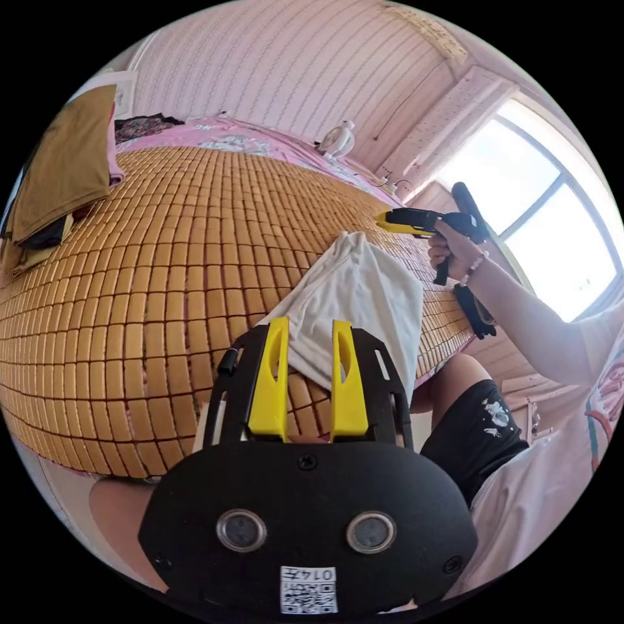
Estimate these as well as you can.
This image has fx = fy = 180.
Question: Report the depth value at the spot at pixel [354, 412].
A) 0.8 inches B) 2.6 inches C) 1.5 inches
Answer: B

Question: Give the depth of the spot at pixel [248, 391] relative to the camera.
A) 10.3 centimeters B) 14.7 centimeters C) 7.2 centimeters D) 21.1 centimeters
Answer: C

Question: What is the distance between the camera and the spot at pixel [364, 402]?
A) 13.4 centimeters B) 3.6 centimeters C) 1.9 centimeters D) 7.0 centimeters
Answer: D

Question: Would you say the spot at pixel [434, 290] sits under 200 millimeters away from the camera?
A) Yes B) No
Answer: B

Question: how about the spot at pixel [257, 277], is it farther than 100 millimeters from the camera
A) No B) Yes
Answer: B

